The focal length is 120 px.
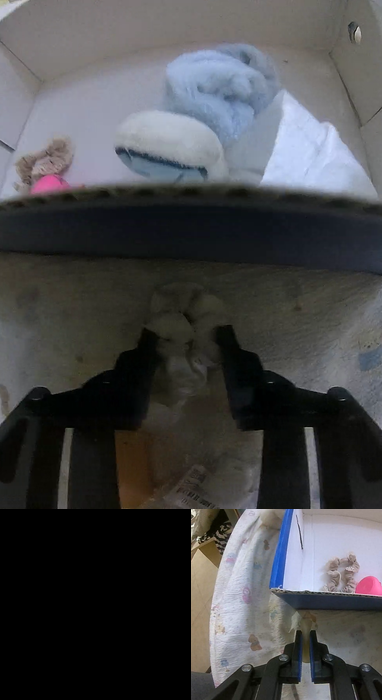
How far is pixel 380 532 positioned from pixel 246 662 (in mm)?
360

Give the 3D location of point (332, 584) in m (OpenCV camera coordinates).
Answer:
(0.070, -0.032, 0.176)

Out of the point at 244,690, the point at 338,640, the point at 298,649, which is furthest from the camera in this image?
the point at 338,640

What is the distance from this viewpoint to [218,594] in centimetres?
21.0

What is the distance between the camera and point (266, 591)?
203 millimetres

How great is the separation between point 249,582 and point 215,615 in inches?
3.52

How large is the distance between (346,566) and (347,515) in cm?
15.1

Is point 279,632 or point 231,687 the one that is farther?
point 279,632

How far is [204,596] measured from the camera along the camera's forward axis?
3.088ft

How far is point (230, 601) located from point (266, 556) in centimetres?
12.2

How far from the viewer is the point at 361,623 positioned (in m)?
0.153

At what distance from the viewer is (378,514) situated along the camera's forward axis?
0.510 feet

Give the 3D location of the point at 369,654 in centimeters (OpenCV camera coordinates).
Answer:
(11.7, 7.5, 13.5)

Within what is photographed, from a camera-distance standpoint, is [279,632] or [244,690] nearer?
[244,690]

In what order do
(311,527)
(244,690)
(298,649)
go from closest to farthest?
(244,690) < (298,649) < (311,527)

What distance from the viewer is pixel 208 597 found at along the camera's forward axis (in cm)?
91.9

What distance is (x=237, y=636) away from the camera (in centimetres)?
15.4

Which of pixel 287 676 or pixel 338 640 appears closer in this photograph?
pixel 287 676

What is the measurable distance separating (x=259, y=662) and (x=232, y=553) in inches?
8.80

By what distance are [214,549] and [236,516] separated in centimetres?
33.1

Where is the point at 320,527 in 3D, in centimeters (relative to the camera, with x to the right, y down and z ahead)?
(6.6, -16.2, 20.8)

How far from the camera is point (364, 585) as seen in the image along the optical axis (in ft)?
0.482

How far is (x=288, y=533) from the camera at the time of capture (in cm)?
9.0
